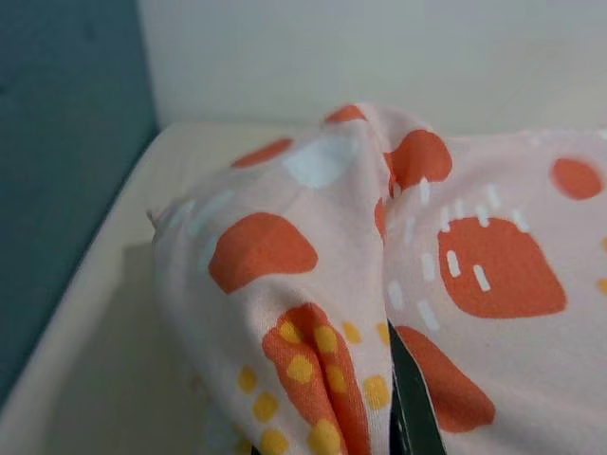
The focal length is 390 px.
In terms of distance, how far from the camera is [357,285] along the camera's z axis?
0.261 ft

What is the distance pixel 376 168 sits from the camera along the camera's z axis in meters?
0.12

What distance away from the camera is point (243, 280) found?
0.251ft

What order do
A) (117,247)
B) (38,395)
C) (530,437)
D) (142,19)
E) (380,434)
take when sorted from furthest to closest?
(142,19), (117,247), (38,395), (530,437), (380,434)

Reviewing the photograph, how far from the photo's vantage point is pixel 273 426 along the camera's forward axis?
0.06 m

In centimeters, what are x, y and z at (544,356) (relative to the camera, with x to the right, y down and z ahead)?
(5.8, 3.2, 9.4)

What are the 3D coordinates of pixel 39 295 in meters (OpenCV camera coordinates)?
(-0.315, 0.080, 0.449)

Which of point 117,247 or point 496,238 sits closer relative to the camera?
point 496,238

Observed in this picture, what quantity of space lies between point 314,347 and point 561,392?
65mm

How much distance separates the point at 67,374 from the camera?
1.348 ft

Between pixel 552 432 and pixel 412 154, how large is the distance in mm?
86

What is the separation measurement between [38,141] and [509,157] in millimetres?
469

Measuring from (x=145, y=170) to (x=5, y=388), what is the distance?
397mm

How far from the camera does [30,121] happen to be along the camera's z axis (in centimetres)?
40.6

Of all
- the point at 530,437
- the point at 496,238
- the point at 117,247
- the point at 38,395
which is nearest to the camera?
the point at 530,437

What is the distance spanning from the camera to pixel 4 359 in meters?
0.40

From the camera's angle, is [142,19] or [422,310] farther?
[142,19]

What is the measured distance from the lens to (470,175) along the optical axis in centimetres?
13.6

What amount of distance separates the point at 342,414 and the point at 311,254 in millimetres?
34

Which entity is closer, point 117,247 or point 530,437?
point 530,437

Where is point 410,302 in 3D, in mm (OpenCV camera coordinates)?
(28, 21, 105)

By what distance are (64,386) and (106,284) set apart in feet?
0.43

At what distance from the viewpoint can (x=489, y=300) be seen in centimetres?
10.3
